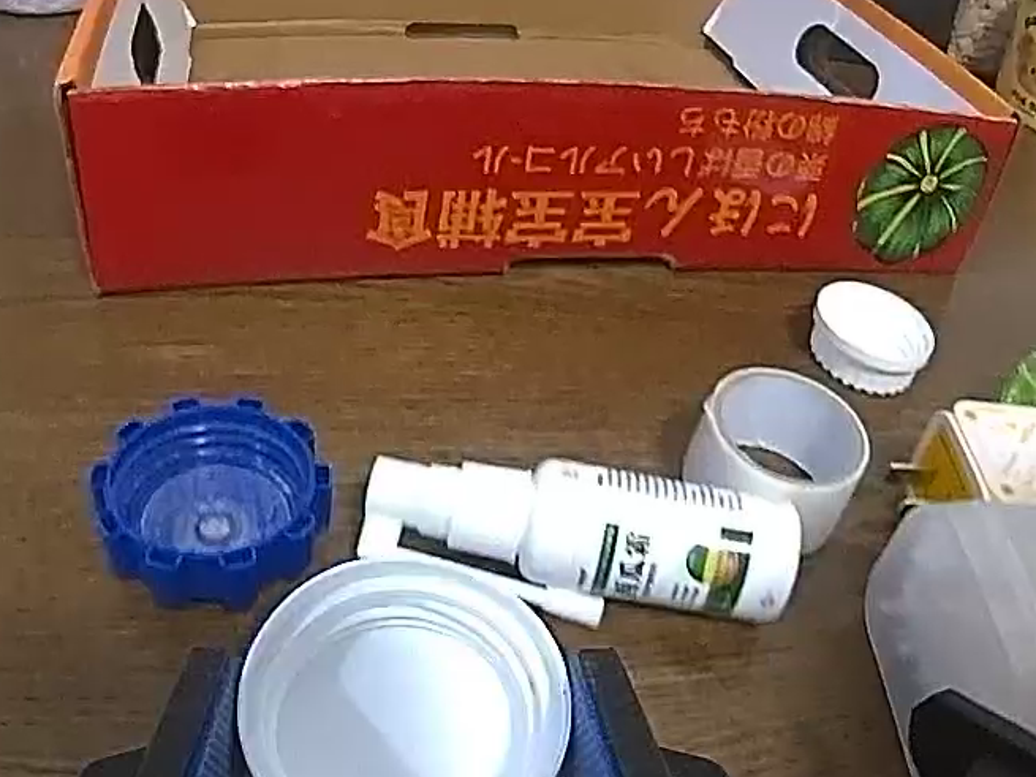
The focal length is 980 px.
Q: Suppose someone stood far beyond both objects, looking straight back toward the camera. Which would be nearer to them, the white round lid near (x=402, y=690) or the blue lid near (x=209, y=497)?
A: the blue lid
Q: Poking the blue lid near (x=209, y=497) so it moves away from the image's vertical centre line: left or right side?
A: right
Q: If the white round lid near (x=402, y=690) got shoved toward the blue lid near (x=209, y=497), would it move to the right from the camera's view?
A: no
